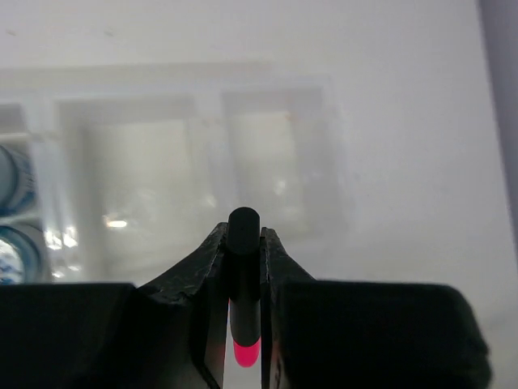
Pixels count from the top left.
How far is the pink-capped marker at pixel column 247, row 356 from my fingertips in mm? Answer in JSON. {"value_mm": 61}
